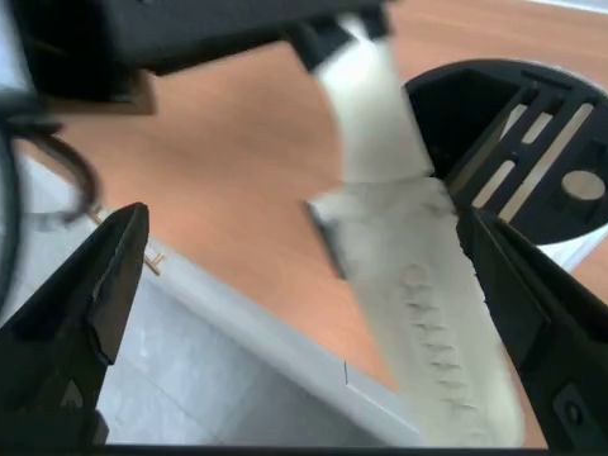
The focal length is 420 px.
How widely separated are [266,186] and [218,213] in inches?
2.66

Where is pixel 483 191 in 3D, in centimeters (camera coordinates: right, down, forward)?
(9.7, -2.0, 23.0)

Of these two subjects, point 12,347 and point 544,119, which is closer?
point 12,347

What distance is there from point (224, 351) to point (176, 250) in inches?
33.48

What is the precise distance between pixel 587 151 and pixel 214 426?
45.93 inches

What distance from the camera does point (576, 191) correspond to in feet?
0.736

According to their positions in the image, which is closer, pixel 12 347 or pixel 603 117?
pixel 12 347

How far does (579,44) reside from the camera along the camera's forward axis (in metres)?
0.558

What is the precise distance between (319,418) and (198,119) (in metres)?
0.870

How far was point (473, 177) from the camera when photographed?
0.235 meters

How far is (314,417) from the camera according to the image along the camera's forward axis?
1.113 meters

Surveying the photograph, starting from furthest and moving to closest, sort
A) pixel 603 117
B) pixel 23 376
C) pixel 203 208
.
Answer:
pixel 203 208
pixel 603 117
pixel 23 376

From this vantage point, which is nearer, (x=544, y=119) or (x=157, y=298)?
(x=544, y=119)

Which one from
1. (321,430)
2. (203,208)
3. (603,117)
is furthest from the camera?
(321,430)

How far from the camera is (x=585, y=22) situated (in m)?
0.581

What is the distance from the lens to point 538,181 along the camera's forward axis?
230 millimetres

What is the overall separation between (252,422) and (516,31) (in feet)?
3.531

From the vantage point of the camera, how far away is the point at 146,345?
1.299 m

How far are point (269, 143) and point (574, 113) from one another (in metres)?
0.364

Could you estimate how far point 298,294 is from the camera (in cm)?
42.4

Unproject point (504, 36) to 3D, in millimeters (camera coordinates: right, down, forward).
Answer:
(282, -271, 593)

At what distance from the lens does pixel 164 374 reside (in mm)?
1242

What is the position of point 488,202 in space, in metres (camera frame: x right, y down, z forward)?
(0.098, -0.014, 0.225)
